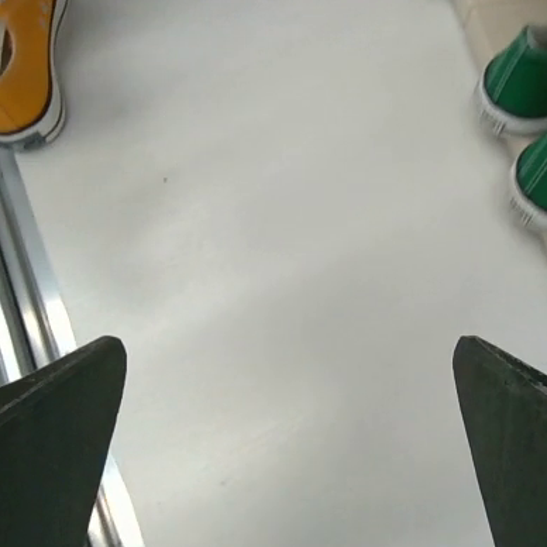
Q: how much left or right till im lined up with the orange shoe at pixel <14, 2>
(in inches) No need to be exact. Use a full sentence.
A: The lateral offset of the orange shoe at pixel <14, 2> from the gripper fingertips is 9 inches to the left.
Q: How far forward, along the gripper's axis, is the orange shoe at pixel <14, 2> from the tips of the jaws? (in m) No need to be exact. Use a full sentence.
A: To be level with the orange shoe at pixel <14, 2>, the gripper must still advance 0.36 metres.
